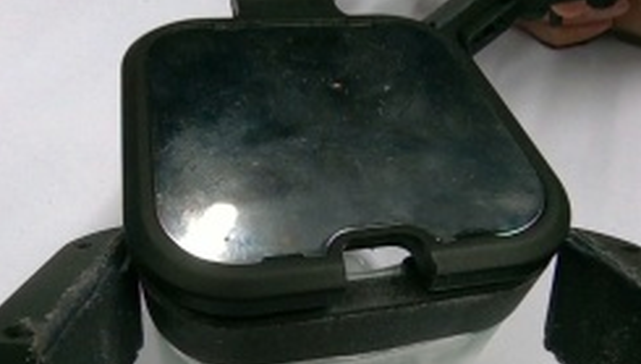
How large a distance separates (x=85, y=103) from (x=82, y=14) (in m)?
0.07

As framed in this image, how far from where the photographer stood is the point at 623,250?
0.09 meters

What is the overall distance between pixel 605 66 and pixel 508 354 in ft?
0.60

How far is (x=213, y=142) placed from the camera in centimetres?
10.2

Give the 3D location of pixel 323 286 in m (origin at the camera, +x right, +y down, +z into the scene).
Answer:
(0.000, 0.016, 0.085)

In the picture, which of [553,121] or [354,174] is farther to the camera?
[553,121]

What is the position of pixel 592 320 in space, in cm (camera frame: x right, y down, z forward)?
(4.2, 2.2, 8.8)

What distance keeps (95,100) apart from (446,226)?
0.613 feet

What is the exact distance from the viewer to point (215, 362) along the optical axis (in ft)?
0.29

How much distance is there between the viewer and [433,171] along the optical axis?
103mm

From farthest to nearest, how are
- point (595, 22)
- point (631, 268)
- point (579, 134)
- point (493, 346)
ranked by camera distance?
point (595, 22)
point (579, 134)
point (493, 346)
point (631, 268)

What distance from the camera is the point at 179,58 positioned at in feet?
0.38

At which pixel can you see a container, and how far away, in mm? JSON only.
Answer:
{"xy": [338, 145], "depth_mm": 105}

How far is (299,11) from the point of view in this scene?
0.441ft

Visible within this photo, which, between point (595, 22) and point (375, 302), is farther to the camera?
point (595, 22)

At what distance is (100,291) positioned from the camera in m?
0.08

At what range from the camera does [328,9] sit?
0.448 ft

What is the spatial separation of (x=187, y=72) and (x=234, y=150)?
0.02 meters
